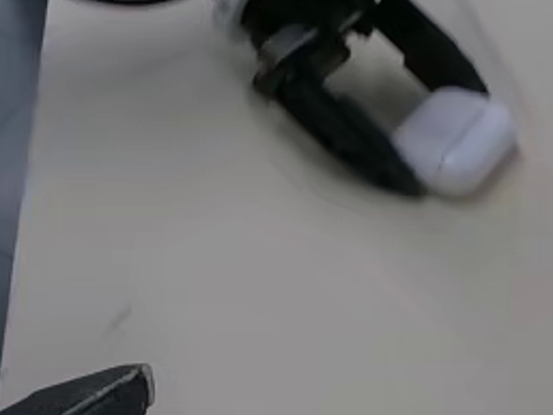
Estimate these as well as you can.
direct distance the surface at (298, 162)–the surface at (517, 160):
9.4 cm.
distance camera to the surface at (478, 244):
32.7 cm.
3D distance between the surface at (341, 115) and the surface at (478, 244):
7.4 cm.
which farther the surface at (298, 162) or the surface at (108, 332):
The surface at (298, 162).
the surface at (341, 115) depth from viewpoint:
33.5 cm.
